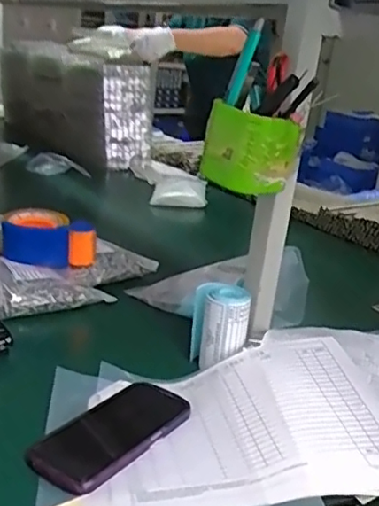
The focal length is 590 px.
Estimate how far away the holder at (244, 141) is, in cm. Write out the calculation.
Opposite edges: (204, 139), (294, 165)
Real size across the line of sight ≈ 10.1 cm
Size in pixels = sqrt((294 - 204)^2 + (165 - 139)^2) = 94 px
Distance from the camera = focal length * real size / size in pixels = 590 * 10.1 / 94 = 63.4 cm
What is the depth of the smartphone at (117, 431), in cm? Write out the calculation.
Opposite edges: (44, 479), (173, 393)
Real size across the line of sight ≈ 15.3 cm
Size in pixels = sqrt((173 - 44)^2 + (479 - 393)^2) = 155 px
Distance from the camera = focal length * real size / size in pixels = 590 * 15.3 / 155 = 58.2 cm
